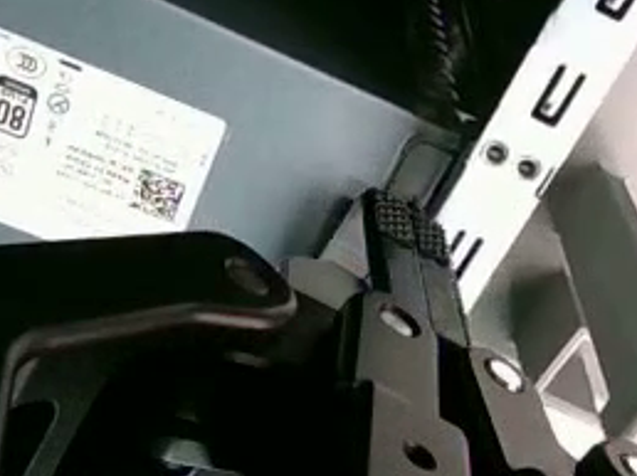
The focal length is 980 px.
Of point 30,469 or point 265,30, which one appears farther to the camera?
point 265,30

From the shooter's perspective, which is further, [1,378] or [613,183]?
[613,183]

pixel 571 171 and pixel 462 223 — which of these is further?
pixel 571 171

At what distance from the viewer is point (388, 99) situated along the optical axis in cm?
20.2

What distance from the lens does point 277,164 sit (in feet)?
0.682

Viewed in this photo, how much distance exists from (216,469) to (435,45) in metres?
0.165

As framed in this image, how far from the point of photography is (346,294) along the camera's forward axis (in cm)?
14.0

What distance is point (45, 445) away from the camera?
9.5 cm

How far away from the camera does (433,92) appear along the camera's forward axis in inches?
8.60

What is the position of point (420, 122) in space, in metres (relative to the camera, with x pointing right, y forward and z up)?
(0.021, 0.202, 0.023)

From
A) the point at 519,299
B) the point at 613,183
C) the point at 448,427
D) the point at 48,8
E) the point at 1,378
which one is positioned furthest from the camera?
the point at 519,299

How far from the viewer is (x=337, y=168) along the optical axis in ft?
0.682

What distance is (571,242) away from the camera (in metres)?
0.360

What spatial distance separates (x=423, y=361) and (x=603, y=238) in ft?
0.772

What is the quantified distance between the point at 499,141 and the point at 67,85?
8.7 cm

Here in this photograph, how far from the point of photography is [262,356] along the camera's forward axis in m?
0.116

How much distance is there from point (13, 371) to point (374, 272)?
0.231ft

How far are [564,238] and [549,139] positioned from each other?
0.190 metres

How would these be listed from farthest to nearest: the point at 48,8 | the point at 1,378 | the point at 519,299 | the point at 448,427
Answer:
the point at 519,299
the point at 48,8
the point at 448,427
the point at 1,378

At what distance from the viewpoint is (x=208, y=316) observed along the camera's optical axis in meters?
0.107

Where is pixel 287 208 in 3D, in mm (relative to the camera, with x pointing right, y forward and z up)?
(-7, 212, 6)

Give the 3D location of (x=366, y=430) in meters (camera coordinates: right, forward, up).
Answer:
(0.005, 0.095, -0.019)

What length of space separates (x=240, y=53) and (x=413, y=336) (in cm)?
9.2
